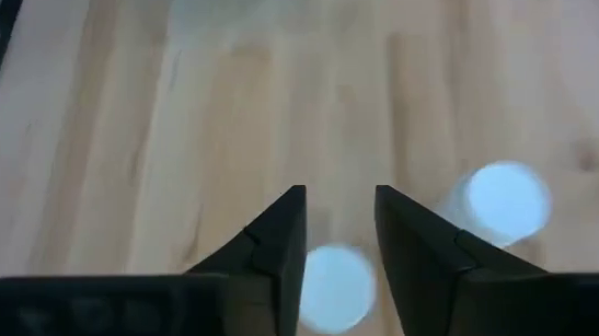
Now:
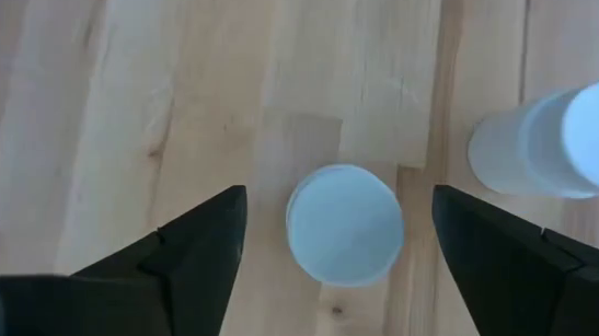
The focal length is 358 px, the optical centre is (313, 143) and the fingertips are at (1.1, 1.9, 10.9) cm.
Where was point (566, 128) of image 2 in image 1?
[471, 197]
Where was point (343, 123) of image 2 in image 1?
[331, 212]
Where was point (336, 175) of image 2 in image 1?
[329, 255]
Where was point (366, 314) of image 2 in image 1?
out of view
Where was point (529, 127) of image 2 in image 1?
[455, 198]
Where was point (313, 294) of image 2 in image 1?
out of view
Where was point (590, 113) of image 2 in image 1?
[487, 187]
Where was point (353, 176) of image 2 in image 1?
[339, 256]
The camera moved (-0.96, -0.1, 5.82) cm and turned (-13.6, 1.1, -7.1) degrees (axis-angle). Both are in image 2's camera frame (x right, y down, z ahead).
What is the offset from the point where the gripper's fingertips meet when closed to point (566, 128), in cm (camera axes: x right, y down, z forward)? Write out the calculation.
Same point in image 1: (471, 197)
Lens distortion: small
With the camera's turn undone = (471, 197) rotated by (13.6, -1.1, 7.1) degrees = (458, 130)
Shift in x = 458 − 566 = -108 px
Pixels from centre = 458 − 313 = 145 px
Depth = (focal length × move right − pixels from centre × move ahead) ÷ shift = (358 × (-0.96) − 145 × 5.82) ÷ (-108) = (-343.68 − 843.9) ÷ (-108) = -1187.58 ÷ (-108) = 11.0 cm
Right of the camera = (x − centre x) × depth ÷ focal length = (566 − 313) × 11.0 ÷ 358 = 7.8 cm
Down from the camera = (y − centre y) × depth ÷ focal length = (128 − 143) × 11.0 ÷ 358 = -0.5 cm
Offset = (right, down, depth) − fingertips = (7.8, -0.5, 11.0) − (1.1, 1.9, 10.9) = (6.7, -2.4, 0.1) cm
Between the fingers? no
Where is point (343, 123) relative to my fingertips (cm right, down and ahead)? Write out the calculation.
Same point in image 1: (331, 212)
Lens distortion: small
With the camera's turn undone = (331, 212) rotated by (13.6, -1.1, 7.1) degrees = (321, 128)
Shift in x = 321 − 343 = -22 px
Pixels from centre = 321 − 313 = 8 px
Depth = (focal length × move right − pixels from centre × move ahead) ÷ shift = (358 × (-0.96) − 8 × 5.82) ÷ (-22) = (-343.68 − 46.56) ÷ (-22) = -390.24 ÷ (-22) = 17.7 cm
Right of the camera = (x − centre x) × depth ÷ focal length = (343 − 313) × 17.7 ÷ 358 = 1.5 cm
Down from the camera = (y − centre y) × depth ÷ focal length = (123 − 143) × 17.7 ÷ 358 = -1.0 cm
Offset = (right, down, depth) − fingertips = (1.5, -1.0, 17.7) − (1.1, 1.9, 10.9) = (0.4, -2.9, 6.8) cm
Between the fingers? no
